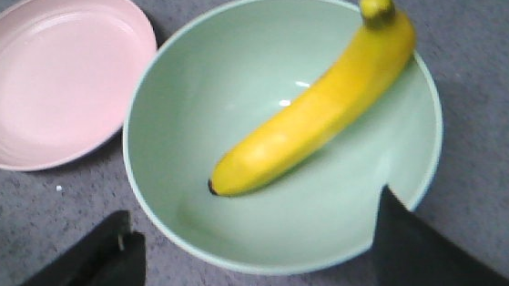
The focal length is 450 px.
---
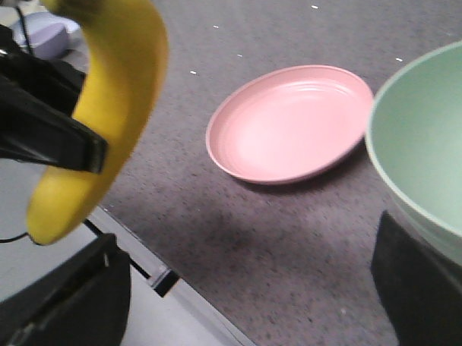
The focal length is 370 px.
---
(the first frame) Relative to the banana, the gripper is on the left.
